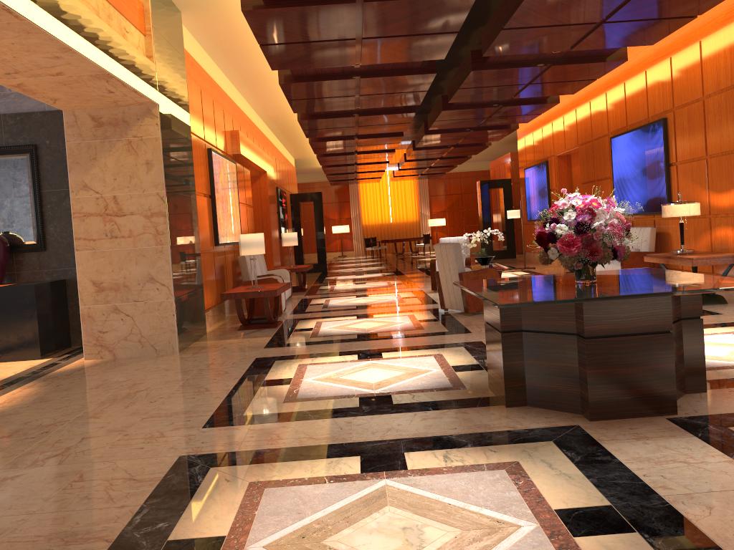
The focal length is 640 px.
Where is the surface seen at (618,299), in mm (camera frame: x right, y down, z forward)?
(1403, 280, 3546)

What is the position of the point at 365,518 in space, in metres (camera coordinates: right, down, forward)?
(0.00, 1.13, 2.67)

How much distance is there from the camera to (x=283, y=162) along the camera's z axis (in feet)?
66.8

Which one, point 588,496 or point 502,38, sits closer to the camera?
point 588,496

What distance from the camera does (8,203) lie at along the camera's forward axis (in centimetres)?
792

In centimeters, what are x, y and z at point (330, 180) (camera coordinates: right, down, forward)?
(-143, -274, 2506)

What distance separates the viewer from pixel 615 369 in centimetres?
370

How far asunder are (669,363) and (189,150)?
20.6 feet

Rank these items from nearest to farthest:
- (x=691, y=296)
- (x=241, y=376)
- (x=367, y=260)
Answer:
(x=691, y=296)
(x=241, y=376)
(x=367, y=260)

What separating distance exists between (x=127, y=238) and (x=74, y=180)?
838 mm

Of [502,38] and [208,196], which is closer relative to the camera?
[502,38]

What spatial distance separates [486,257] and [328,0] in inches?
211

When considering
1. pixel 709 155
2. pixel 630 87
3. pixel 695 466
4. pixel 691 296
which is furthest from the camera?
pixel 630 87

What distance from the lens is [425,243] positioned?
25702 millimetres

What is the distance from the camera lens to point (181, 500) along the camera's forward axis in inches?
118

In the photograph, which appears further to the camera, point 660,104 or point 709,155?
point 660,104

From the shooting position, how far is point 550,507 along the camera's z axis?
2.65m

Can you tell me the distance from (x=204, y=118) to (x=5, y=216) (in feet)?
9.74

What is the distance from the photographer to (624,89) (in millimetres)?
10984

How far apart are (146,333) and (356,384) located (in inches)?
120

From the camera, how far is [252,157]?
1274 centimetres

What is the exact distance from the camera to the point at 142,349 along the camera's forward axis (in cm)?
698

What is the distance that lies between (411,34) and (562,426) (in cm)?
473
